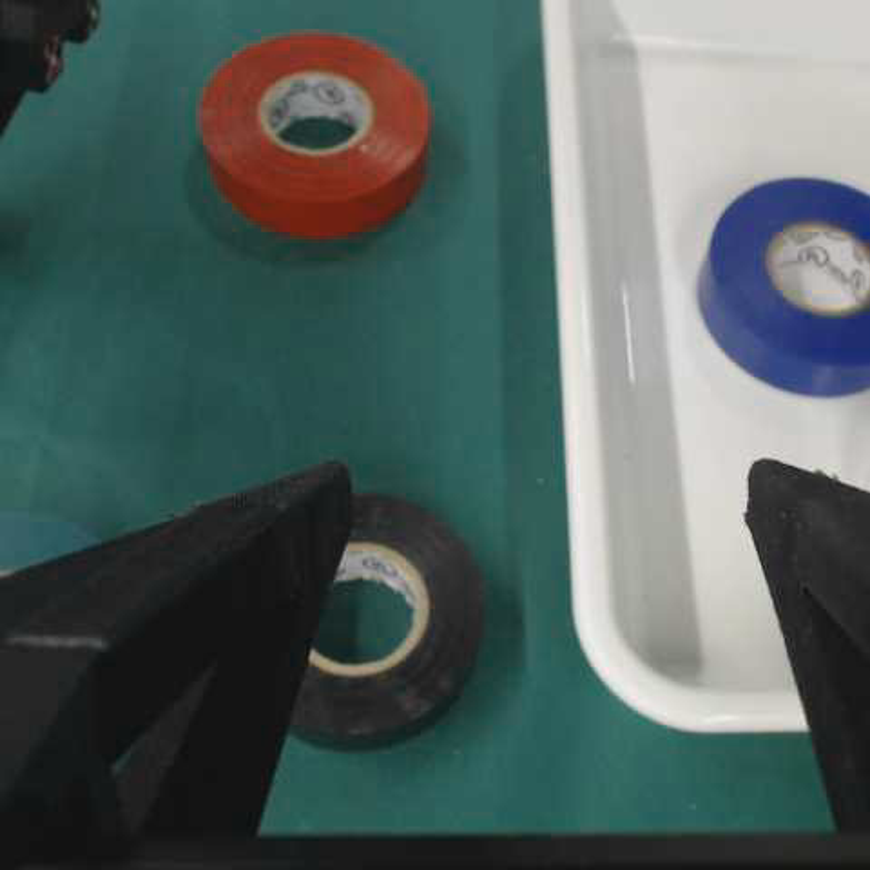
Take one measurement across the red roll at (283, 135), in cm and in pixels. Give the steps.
True size ≈ 7.0 cm
Edge pixels: (202, 135), (428, 135)
Size in the image = 428 - 202 = 226 px
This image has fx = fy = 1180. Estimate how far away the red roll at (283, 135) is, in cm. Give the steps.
Depth = focal length × true size / size in the image = 1180 × 7.0 / 226 = 36.5 cm
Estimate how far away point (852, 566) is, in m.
0.11
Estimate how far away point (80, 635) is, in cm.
9.1
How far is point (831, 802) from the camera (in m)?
0.12
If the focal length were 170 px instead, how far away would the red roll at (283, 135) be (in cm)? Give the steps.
Depth = focal length × true size / size in the image = 170 × 7.0 / 226 = 5.3 cm
